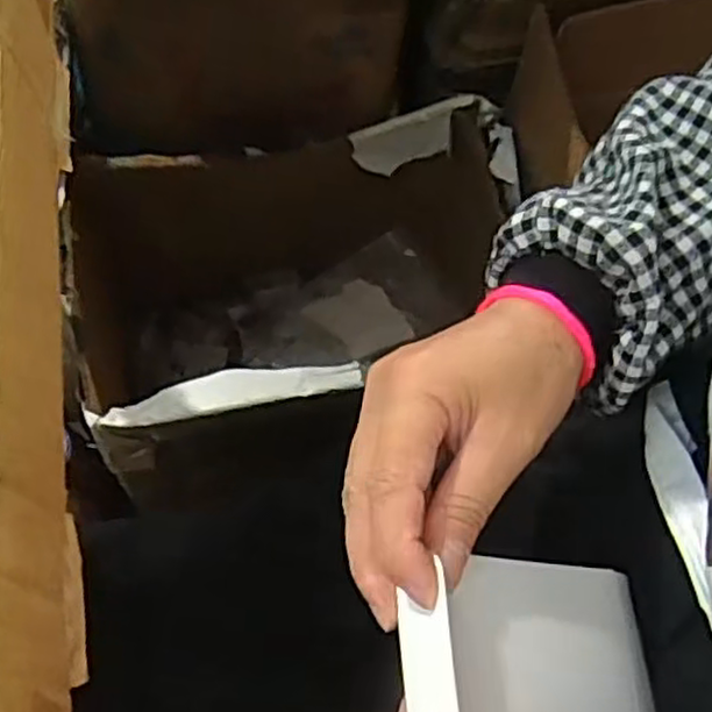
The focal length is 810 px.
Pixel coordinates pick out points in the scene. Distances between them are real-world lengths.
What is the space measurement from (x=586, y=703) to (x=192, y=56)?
63.5 centimetres

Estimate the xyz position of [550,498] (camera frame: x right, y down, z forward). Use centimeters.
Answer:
(8.7, 6.5, 36.2)

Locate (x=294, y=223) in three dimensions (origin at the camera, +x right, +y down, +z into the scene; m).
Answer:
(-0.067, -0.140, 0.889)

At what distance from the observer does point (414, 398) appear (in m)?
0.268

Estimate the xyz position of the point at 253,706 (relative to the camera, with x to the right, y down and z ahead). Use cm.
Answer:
(-5.7, 19.5, 43.6)

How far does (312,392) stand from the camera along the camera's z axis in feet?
2.250

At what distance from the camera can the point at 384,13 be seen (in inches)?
29.65

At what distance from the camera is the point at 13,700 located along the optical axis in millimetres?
189

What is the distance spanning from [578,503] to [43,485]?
229mm

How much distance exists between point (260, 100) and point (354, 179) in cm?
12.1

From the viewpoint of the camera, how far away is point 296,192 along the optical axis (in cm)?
84.2

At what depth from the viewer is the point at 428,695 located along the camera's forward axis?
249 millimetres

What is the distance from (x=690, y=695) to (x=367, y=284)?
614mm

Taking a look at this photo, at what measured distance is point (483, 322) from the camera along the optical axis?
0.299 meters

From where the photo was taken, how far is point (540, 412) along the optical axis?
0.924 ft

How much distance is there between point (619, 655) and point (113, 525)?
44.8 cm

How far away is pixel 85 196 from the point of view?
80.8 centimetres

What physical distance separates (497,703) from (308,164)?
0.635m
